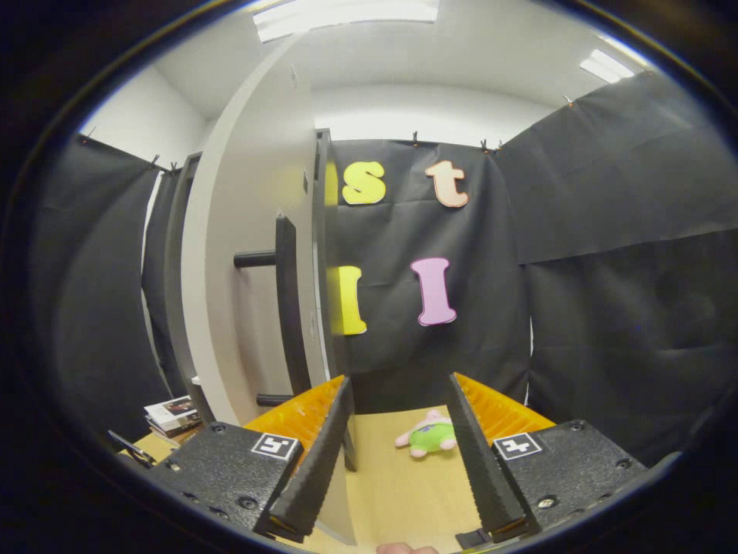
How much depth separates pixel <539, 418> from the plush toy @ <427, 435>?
0.496 m
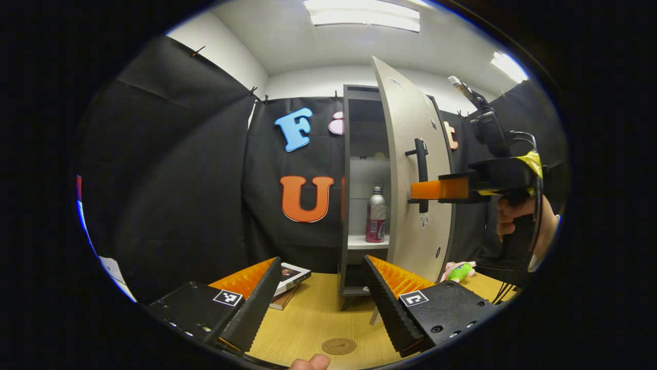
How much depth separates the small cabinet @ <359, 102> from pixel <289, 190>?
0.367 m
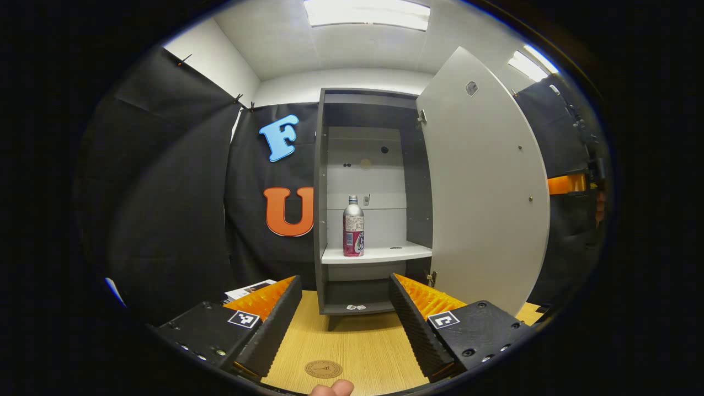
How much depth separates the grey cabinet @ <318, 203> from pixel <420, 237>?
0.138 m
